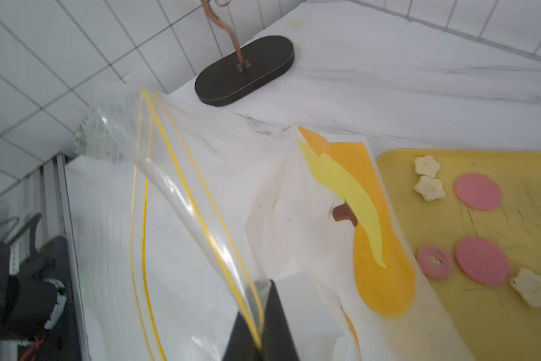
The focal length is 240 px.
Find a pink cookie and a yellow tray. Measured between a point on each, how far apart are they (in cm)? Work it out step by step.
Pink cookie: at (483, 261), depth: about 23.6 cm
Yellow tray: at (538, 244), depth: about 23.5 cm
Offset across the image: about 5.5 cm
Depth offset = 23.6 - 23.5 = 0.1 cm
Straight-line distance = sqrt(offset across the image^2 + depth offset^2) = sqrt(5.5^2 + 0.1^2) = 5.5 cm
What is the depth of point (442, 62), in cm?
39.1
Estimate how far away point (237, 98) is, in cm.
45.1
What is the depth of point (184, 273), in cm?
30.0
